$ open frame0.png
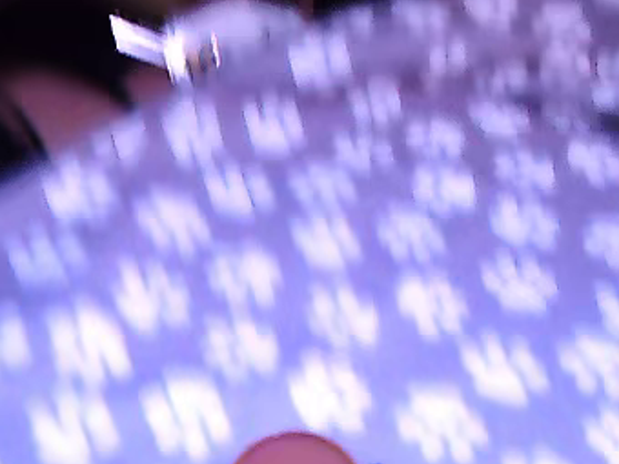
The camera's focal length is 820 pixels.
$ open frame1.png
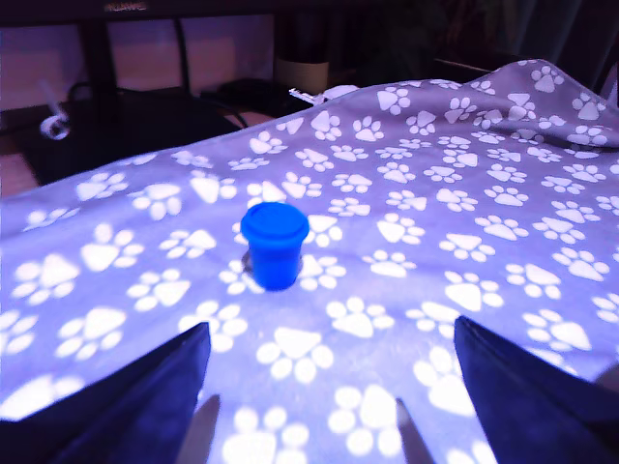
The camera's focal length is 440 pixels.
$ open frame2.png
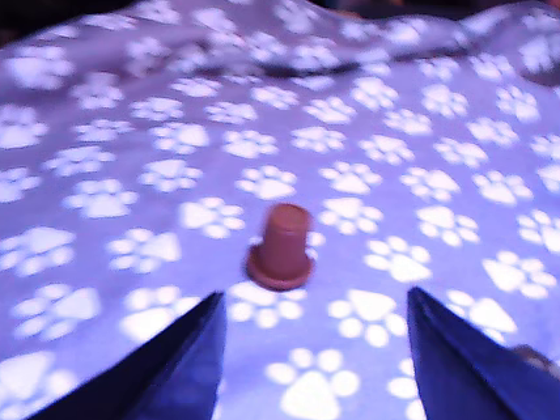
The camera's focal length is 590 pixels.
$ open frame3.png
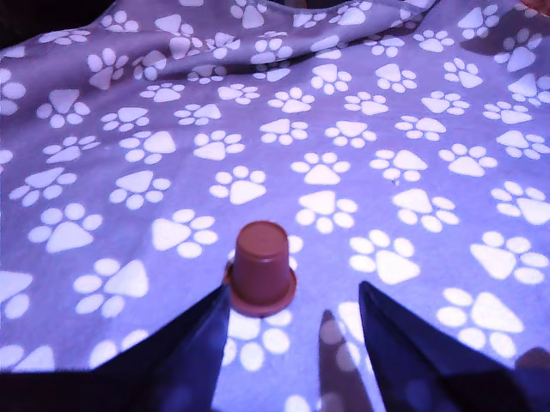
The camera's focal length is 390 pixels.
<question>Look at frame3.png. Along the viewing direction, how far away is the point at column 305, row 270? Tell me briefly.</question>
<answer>Somewhere near 17 centimetres.</answer>
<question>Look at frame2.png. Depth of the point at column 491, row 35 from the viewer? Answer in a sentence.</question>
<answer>Its depth is about 46 centimetres.</answer>
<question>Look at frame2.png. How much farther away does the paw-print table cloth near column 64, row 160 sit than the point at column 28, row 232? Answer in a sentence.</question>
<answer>That's about 5 centimetres.</answer>
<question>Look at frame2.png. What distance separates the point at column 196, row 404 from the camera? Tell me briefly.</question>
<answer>About 11 centimetres from the camera.</answer>
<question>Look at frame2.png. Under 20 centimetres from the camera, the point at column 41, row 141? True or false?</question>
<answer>false</answer>
